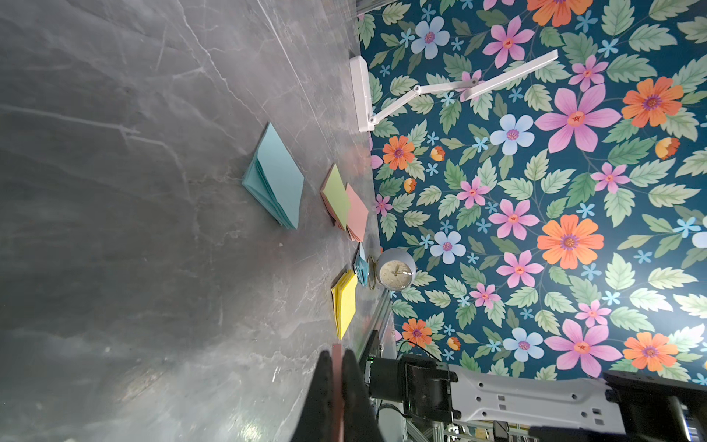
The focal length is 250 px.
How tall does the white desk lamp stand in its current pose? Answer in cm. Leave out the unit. 23.2
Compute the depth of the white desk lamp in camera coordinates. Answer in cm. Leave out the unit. 54.8
